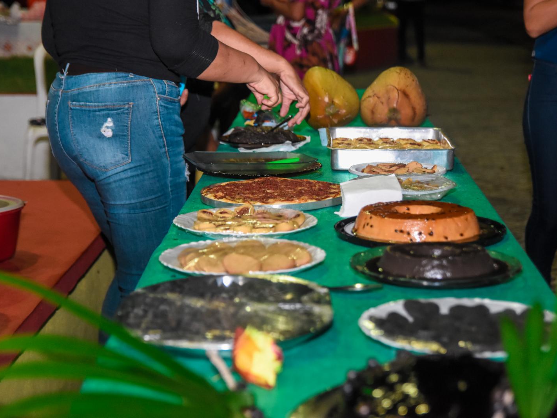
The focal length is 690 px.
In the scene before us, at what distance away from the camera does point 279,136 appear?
2.13 m

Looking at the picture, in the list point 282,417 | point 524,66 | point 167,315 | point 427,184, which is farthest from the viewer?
point 524,66

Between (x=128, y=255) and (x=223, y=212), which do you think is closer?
(x=223, y=212)

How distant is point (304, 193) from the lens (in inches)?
60.9

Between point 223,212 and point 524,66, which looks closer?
point 223,212

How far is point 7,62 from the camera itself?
4501 mm

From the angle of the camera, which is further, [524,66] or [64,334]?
[524,66]

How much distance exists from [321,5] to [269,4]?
239 millimetres

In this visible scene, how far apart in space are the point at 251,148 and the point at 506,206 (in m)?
2.49

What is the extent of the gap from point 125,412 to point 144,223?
3.83 ft

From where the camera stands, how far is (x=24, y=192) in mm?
3146

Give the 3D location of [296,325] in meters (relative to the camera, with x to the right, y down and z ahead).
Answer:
(0.02, 0.14, 0.84)

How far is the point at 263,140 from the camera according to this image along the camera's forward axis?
6.95 ft

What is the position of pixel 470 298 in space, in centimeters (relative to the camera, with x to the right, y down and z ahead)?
(27, 12, 95)

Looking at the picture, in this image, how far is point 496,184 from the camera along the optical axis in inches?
182

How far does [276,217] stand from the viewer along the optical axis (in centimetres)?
135

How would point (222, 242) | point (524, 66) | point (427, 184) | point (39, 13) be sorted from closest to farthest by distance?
point (222, 242) → point (427, 184) → point (39, 13) → point (524, 66)

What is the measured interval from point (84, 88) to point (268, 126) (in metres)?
0.81

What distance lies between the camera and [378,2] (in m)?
11.8

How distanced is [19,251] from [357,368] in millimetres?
1817

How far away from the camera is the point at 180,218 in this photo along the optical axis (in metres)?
1.36

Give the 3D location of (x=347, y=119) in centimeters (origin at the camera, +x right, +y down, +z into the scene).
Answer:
(24, -31, 242)

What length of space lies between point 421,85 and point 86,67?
7.46 meters
